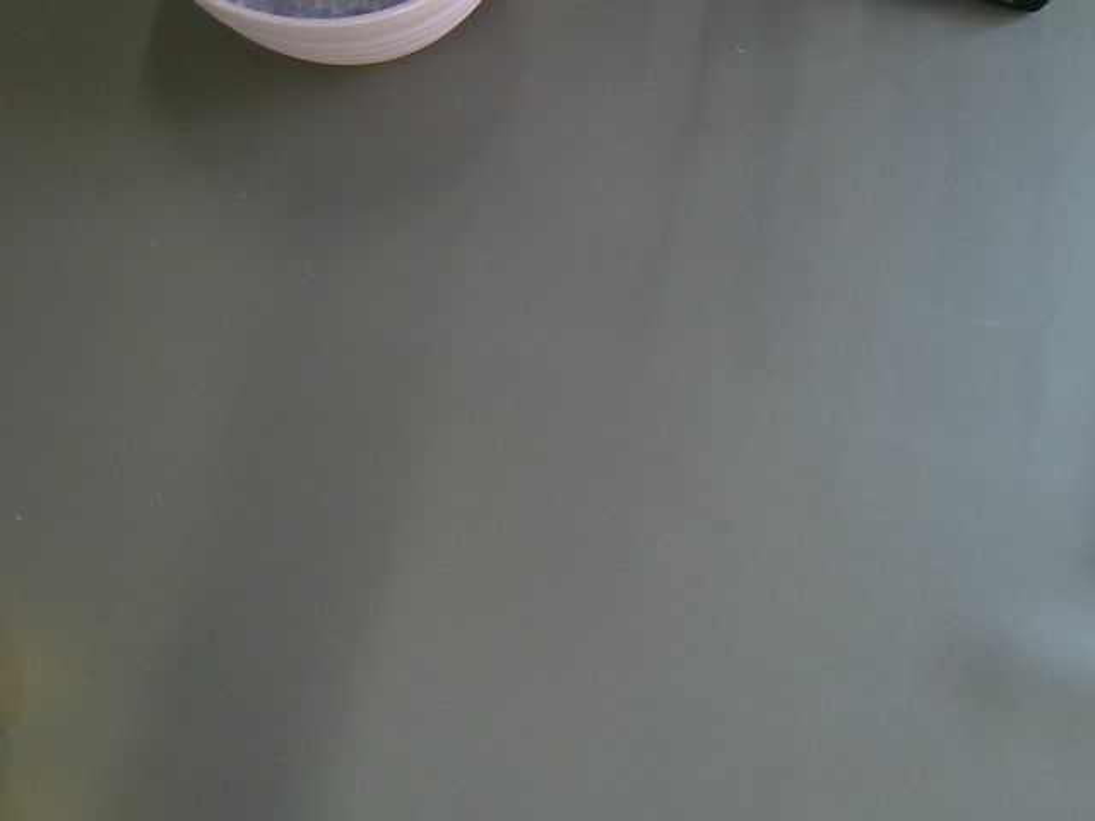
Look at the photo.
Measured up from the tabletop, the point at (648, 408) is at 0 centimetres.
